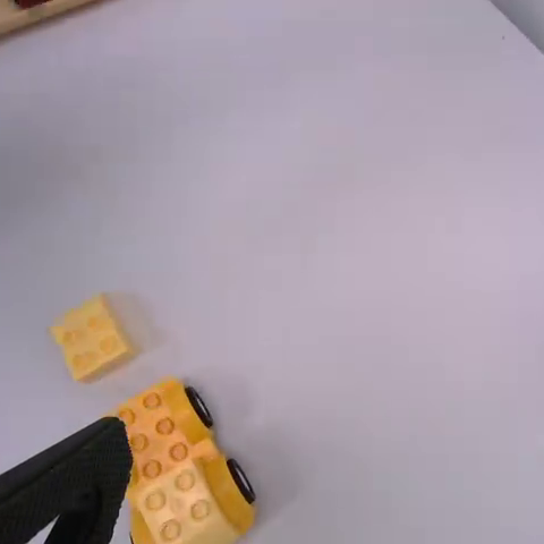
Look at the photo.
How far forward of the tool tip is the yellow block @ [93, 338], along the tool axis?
approx. 5.7 in
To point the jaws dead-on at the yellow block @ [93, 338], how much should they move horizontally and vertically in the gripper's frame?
left 5.7 in, down 2.8 in
